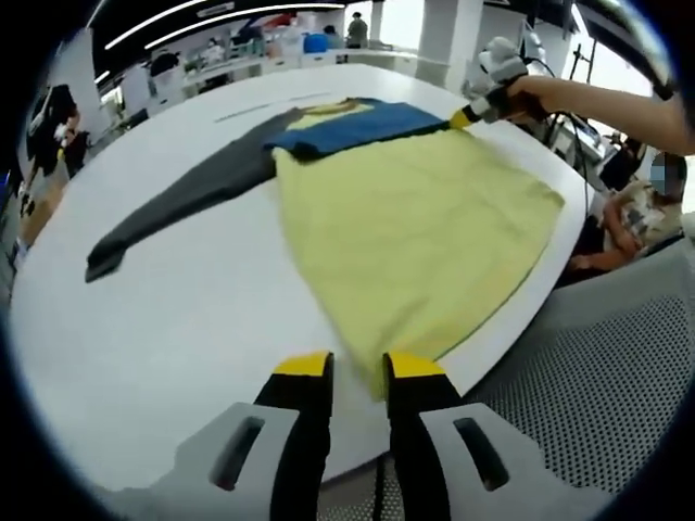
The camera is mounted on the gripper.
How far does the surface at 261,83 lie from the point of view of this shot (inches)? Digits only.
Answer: 23.5
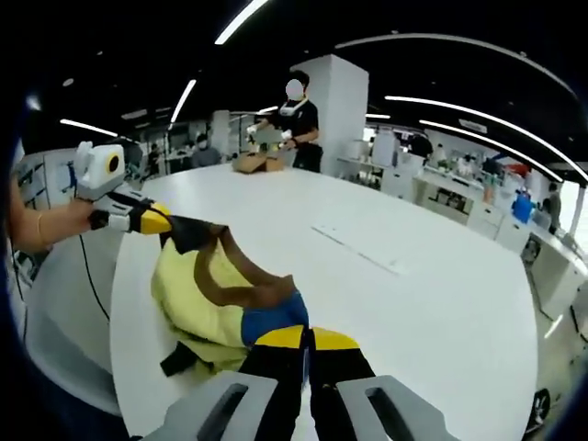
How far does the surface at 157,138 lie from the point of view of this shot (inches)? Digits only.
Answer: 146.2
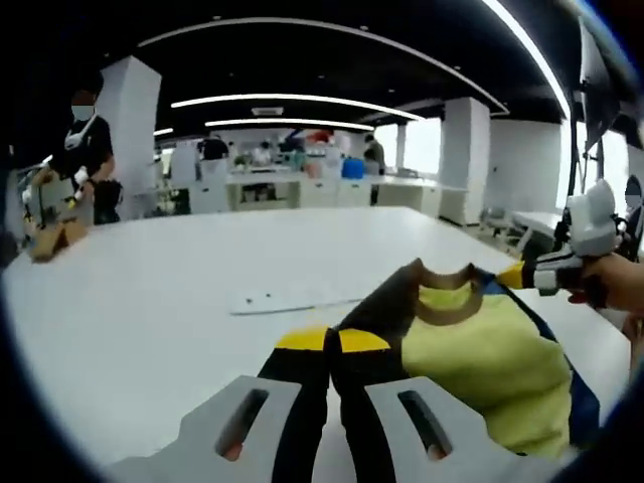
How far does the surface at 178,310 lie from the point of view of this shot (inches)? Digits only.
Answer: 10.0
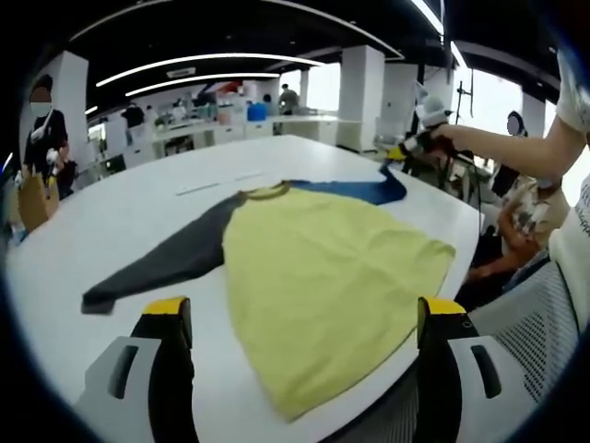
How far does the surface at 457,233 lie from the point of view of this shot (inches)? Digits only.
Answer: 13.6
